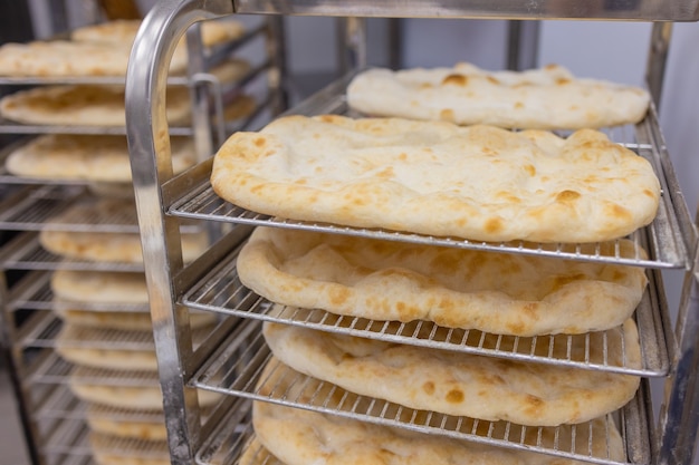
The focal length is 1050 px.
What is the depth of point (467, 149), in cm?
97.0
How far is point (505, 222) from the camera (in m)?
0.82
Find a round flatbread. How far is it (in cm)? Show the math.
Pixel: (439, 178)
Edge pixels: (214, 162), (657, 195)
Size in the image = √((657 - 214)² + (195 - 162)²) = 444 px
True size ≈ 38.1 cm
Distance = focal length · true size / size in the image = 1050 · 38.1 / 444 = 90.1 cm
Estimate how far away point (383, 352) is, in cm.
95.4
